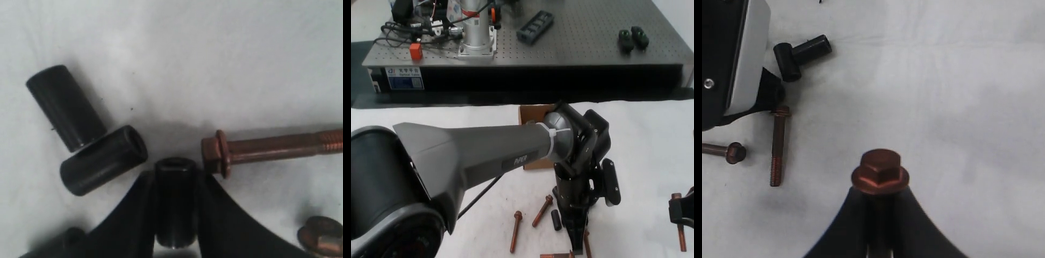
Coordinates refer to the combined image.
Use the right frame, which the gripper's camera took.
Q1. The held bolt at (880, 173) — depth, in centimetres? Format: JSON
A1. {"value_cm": 9.1}

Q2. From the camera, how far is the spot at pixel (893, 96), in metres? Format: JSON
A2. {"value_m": 0.273}

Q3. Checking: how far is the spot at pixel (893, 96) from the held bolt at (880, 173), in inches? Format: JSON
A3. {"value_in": 7.4}

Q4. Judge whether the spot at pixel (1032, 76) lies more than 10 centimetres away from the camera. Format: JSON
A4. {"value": true}

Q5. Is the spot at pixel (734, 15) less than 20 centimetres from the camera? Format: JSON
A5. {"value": true}

